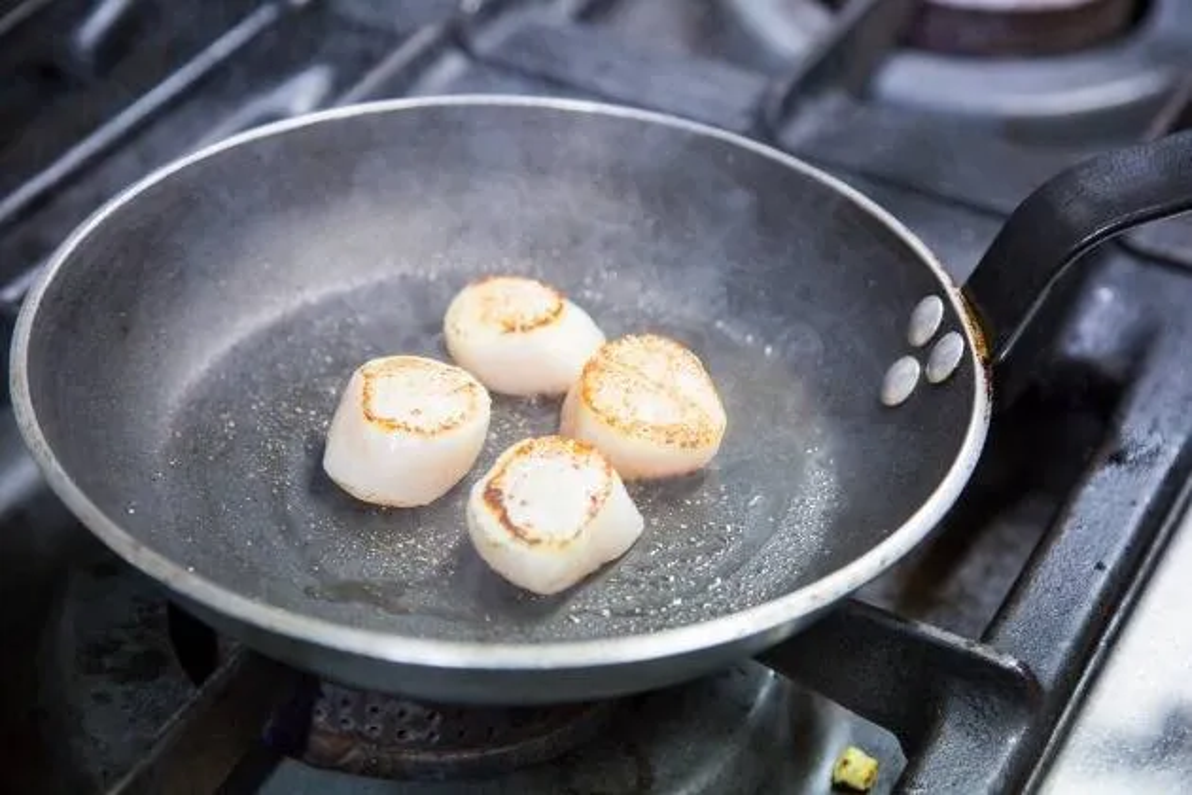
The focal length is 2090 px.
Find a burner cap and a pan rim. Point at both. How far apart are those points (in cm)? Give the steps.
Burner cap: pixel (439, 737), depth ~ 57.6 cm
Pan rim: pixel (456, 648), depth ~ 48.8 cm
Gap in the image plane ~ 3.7 cm
Depth gap = 57.6 - 48.8 = 8.8 cm
Distance = sqrt(gap in the image plane**2 + depth gap**2) = sqrt(3.7**2 + 8.8**2) = 9.5 cm
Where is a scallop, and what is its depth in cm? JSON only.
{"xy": [551, 513], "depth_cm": 57.7}
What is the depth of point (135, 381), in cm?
64.0
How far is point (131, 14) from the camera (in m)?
0.751
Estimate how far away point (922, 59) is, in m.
0.828
